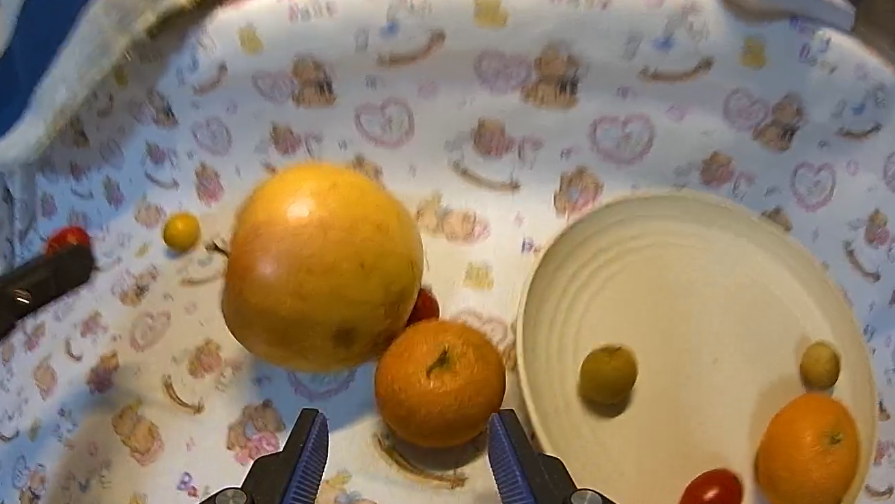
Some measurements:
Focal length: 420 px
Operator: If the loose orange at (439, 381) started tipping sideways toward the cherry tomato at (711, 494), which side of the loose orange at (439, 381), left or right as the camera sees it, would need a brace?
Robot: right
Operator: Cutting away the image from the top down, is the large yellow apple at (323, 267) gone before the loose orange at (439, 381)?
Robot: yes
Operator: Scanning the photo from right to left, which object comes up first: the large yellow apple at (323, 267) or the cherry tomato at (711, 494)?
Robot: the cherry tomato
